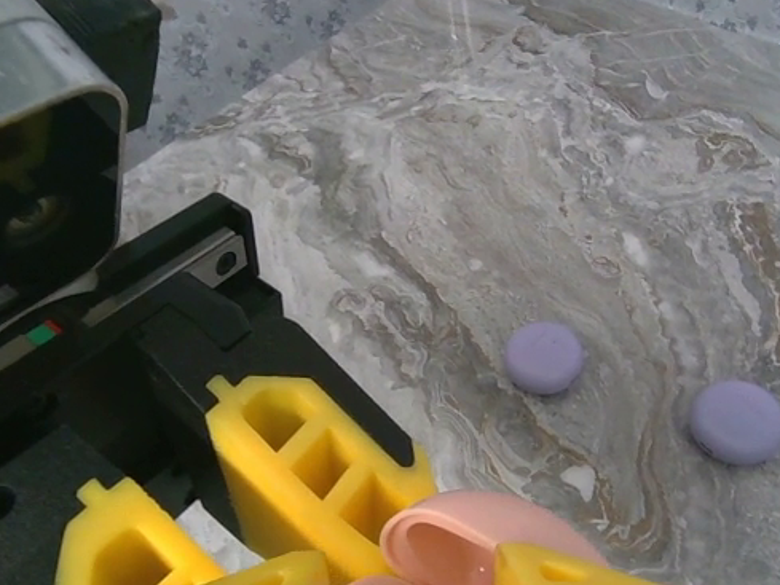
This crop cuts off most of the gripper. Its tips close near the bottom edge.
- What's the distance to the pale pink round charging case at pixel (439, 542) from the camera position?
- 9.5 cm
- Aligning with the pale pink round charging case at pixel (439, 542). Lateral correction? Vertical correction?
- right by 0.4 cm, then up by 0.3 cm
